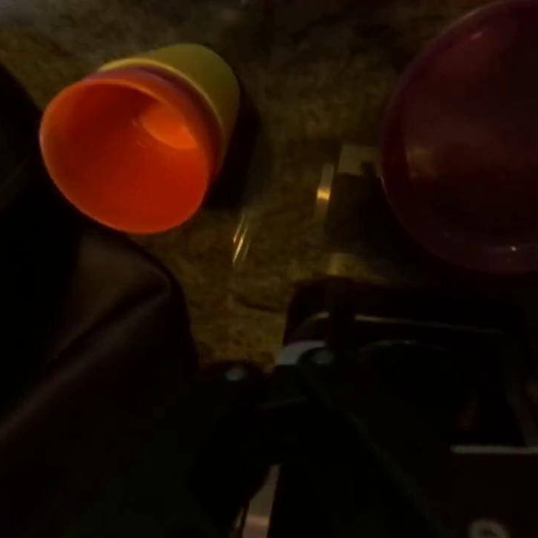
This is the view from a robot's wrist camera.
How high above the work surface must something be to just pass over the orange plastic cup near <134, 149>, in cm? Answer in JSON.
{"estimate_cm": 12.1}
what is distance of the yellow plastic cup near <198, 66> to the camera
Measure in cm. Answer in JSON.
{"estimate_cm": 29.6}
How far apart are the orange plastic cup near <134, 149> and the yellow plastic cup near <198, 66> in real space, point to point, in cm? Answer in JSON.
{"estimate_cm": 6.0}
